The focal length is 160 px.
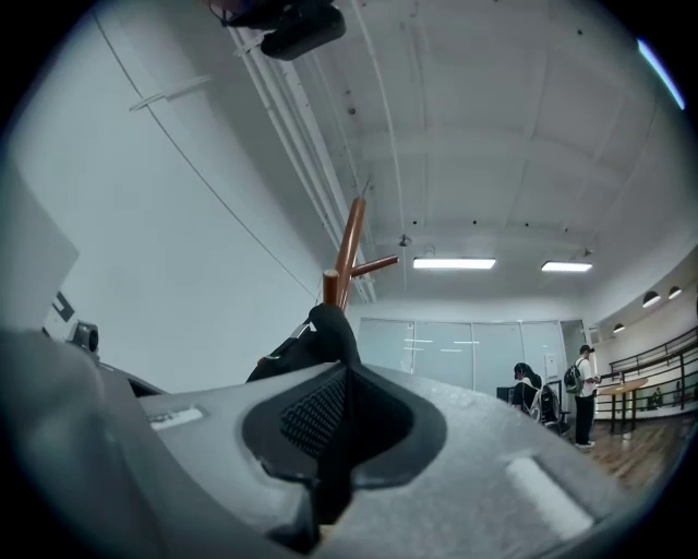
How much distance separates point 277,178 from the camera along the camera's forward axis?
135.8cm

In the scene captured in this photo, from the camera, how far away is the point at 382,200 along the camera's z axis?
7.953 feet

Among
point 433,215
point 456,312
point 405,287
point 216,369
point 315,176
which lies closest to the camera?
point 216,369

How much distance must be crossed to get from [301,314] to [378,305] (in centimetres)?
187.3

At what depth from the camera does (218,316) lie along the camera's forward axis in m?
0.907

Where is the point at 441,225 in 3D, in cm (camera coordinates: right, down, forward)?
(155.8, -93.7, 255.3)

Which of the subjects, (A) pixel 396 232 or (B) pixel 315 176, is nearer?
(B) pixel 315 176

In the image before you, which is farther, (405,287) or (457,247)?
(405,287)

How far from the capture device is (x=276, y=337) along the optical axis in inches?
56.91

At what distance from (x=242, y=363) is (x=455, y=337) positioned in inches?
123.50

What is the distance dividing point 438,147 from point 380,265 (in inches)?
91.22

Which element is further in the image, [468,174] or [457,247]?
[457,247]

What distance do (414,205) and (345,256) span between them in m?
2.600

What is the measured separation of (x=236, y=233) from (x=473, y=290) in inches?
150.76

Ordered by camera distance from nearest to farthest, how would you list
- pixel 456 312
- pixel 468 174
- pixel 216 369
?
pixel 216 369, pixel 468 174, pixel 456 312

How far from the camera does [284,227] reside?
1525mm

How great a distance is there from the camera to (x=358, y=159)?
6.345 feet

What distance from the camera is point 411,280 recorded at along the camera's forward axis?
334.6 cm

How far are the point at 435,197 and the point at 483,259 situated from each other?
113.9 cm

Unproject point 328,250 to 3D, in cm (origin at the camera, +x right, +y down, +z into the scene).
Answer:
(-33.3, -44.7, 247.5)

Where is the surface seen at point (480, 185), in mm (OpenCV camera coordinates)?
(1842, -1347, 1786)

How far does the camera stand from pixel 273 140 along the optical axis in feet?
3.976

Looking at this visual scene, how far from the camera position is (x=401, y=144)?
1.658 meters
